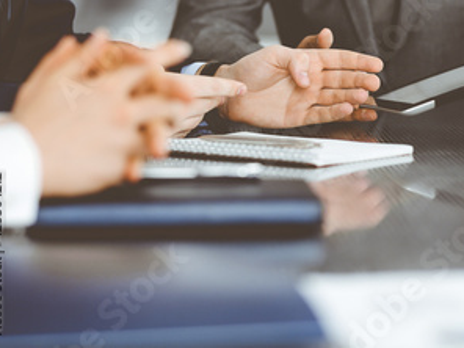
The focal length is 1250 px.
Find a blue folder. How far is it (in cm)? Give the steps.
Pixel: (185, 212)
Edges: (38, 218), (320, 206)
Size in the image = √((320 - 38)² + (218 - 206)²) = 282 px
Physical size ≈ 22.0 cm
Depth = focal length · physical size / size in the image = 1250 · 22.0 / 282 = 97.5 cm
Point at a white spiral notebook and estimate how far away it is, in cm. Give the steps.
Pixel: (286, 151)
Edges: (170, 145), (411, 154)
Size in the image = √((411 - 170)² + (154 - 145)²) = 241 px
Physical size ≈ 23.7 cm
Depth = focal length · physical size / size in the image = 1250 · 23.7 / 241 = 122.9 cm
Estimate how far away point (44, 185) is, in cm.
97.8
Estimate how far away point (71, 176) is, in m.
0.98
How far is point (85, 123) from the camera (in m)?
0.98
